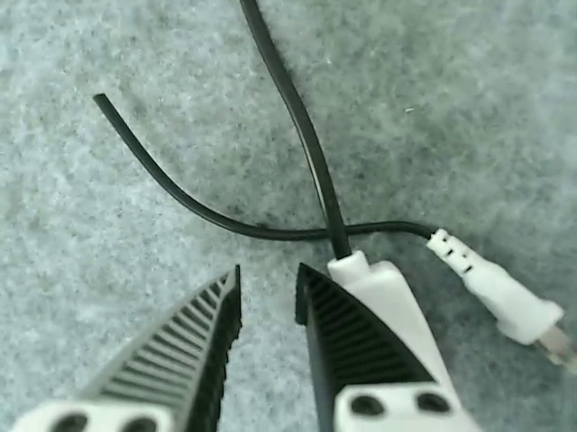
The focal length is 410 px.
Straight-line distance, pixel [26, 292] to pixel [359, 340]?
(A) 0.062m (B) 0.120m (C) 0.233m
(B) 0.120m
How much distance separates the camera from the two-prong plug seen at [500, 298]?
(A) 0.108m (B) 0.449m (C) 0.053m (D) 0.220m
(A) 0.108m
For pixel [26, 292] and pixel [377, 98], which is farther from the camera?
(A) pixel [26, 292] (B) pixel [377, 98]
(A) pixel [26, 292]
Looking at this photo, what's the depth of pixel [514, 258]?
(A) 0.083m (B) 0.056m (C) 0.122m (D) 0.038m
(C) 0.122m
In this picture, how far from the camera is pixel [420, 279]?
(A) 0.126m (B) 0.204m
(A) 0.126m
